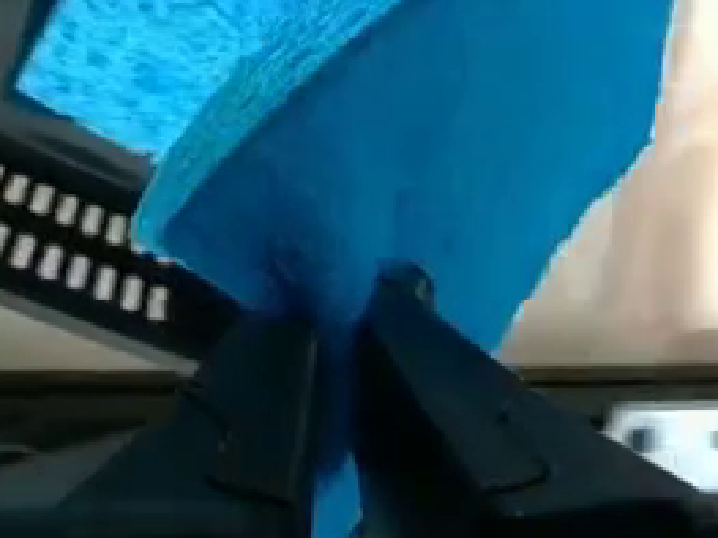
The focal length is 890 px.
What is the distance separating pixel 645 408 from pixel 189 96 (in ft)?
0.575

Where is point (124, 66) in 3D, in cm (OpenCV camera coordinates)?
(-5.0, -4.3, 18.3)

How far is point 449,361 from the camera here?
0.084 m

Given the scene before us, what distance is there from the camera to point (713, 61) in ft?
0.845

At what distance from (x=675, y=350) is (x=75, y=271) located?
191 mm

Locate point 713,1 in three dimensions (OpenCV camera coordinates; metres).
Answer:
(0.097, -0.074, 0.250)

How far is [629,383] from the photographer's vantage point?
0.297 metres

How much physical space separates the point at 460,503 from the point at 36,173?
18.3 centimetres

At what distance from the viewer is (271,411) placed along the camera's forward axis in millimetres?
73

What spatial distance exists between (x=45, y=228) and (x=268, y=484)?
0.168 metres

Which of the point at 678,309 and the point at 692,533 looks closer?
the point at 692,533

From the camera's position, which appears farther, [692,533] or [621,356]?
[621,356]

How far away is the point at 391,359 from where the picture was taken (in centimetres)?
8.6

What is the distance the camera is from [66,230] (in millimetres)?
216

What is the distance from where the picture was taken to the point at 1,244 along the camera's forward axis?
7.97 inches

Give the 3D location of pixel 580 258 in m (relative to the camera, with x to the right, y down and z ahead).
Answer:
(0.065, -0.004, 0.276)

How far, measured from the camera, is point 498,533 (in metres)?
0.063

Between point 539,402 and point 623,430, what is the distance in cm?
22.2

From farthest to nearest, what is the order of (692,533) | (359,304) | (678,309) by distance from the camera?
1. (678,309)
2. (359,304)
3. (692,533)

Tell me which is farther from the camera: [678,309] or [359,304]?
[678,309]

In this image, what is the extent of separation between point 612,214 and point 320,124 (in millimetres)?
196

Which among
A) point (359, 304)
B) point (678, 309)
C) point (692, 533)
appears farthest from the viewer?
point (678, 309)

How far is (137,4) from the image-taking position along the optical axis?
17.5 centimetres
